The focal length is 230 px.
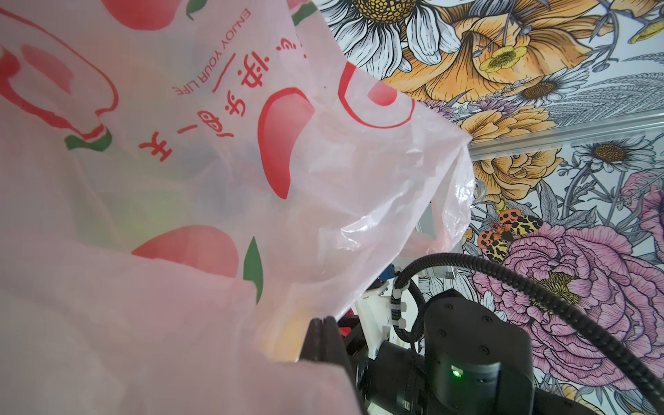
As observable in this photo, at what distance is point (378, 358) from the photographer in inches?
9.47

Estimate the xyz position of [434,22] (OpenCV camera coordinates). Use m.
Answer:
(0.171, -0.256, 0.359)

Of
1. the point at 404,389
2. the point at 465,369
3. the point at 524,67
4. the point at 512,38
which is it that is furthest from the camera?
the point at 524,67

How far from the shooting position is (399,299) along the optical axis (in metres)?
0.24

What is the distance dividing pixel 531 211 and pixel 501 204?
0.07 m

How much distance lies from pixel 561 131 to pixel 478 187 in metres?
0.22

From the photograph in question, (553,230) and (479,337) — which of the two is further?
(553,230)

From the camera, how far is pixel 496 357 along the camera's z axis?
0.518ft

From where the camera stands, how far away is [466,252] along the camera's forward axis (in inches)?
27.81

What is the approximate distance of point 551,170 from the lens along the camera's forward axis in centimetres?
61.8

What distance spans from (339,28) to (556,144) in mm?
646

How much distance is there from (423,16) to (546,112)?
0.43 m

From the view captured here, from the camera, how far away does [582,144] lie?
587 mm

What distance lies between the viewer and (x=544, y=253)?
1.962 feet

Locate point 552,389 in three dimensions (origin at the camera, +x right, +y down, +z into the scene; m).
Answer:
(0.537, 0.416, 0.547)

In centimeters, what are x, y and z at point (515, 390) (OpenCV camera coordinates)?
(12.5, 11.6, 15.2)

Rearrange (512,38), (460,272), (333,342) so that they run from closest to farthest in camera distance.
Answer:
(333,342)
(512,38)
(460,272)

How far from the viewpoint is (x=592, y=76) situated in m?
0.44

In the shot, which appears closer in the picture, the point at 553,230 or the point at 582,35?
the point at 582,35

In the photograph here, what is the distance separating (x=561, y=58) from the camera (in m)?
0.41

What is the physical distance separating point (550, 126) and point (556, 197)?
17.3 cm

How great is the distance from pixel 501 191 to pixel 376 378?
676 mm
